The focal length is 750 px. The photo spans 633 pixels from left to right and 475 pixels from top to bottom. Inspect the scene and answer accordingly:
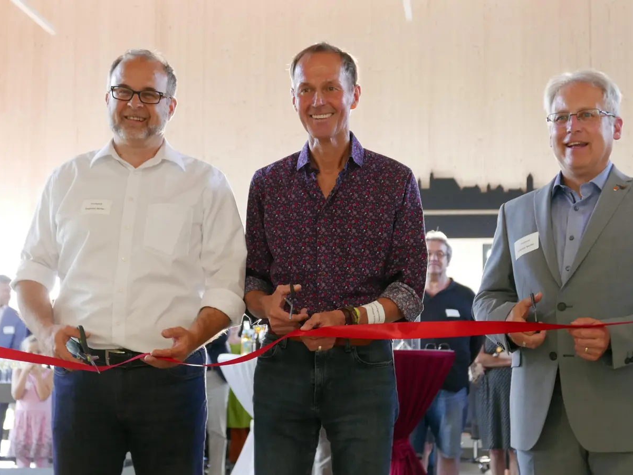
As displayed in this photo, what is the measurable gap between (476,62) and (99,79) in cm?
549

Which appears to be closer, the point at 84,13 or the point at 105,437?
the point at 105,437

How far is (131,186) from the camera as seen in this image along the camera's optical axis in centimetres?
218

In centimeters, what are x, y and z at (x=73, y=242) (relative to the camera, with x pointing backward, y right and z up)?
(-214, -69, -1)

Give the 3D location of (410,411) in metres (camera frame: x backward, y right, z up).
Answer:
(-4.22, 0.53, -0.98)

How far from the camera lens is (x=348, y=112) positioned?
2.13 metres

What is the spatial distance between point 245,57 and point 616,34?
512cm

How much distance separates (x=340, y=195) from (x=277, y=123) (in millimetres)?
8702

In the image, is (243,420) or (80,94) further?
(80,94)

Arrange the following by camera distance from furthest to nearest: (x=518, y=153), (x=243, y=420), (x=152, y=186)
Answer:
(x=518, y=153) > (x=243, y=420) > (x=152, y=186)

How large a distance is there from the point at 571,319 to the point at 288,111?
8.93m

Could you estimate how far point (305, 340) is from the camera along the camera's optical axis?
191 centimetres

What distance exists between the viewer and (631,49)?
9.73 meters

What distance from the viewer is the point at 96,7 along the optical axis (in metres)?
11.3

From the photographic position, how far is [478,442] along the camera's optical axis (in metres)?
7.63

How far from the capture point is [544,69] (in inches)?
392

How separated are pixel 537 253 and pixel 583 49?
8.71 m

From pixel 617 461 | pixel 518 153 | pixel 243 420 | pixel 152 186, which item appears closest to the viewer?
pixel 617 461

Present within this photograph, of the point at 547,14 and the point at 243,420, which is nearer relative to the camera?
the point at 243,420

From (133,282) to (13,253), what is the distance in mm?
9896

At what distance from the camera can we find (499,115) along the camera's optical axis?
10.0 meters

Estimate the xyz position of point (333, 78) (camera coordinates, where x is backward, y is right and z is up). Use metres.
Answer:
(-2.08, 0.05, 0.44)

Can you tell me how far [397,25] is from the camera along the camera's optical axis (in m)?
10.4
